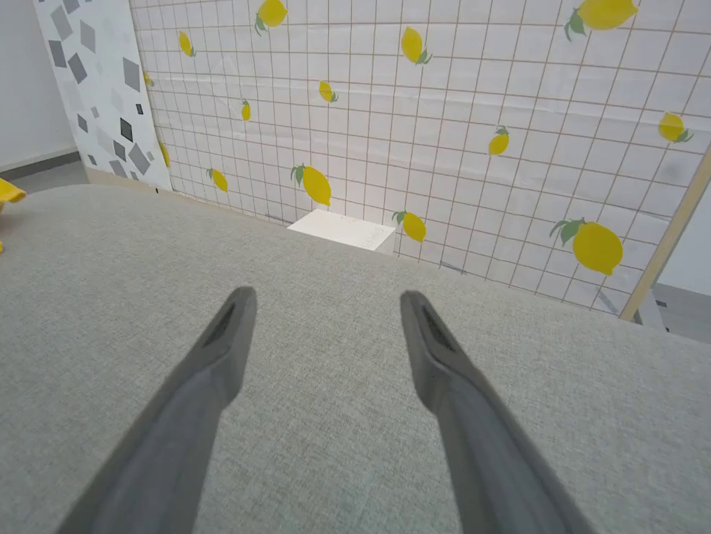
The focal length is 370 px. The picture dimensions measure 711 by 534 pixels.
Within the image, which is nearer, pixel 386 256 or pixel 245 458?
pixel 245 458

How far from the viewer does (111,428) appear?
0.150 m

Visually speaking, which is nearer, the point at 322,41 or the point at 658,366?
the point at 658,366

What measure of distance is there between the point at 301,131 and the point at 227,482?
795 mm

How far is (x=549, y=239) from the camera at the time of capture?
70.2cm

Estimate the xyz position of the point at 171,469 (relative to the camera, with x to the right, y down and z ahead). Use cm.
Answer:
(-2.9, 3.2, 5.4)

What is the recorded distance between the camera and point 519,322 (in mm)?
243

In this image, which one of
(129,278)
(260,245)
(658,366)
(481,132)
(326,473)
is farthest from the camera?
(481,132)

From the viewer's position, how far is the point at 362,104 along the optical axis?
28.98 inches

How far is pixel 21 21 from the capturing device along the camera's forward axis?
4.085ft

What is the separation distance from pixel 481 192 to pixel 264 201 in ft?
1.813

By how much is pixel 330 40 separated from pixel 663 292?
34.27 inches

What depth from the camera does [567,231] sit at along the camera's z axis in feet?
2.238

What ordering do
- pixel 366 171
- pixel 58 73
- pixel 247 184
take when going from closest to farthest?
1. pixel 366 171
2. pixel 247 184
3. pixel 58 73

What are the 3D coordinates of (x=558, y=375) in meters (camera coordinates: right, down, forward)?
(0.107, 0.058, 0.205)

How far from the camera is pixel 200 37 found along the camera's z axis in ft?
2.694

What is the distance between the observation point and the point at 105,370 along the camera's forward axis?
0.579 ft

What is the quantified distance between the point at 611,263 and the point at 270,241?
2.062 feet

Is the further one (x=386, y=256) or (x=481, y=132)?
(x=481, y=132)

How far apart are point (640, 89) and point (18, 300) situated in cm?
76.6

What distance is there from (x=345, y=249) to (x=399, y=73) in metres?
0.505

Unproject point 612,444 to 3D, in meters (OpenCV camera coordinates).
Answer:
(0.113, 0.079, 0.171)

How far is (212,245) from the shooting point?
300mm
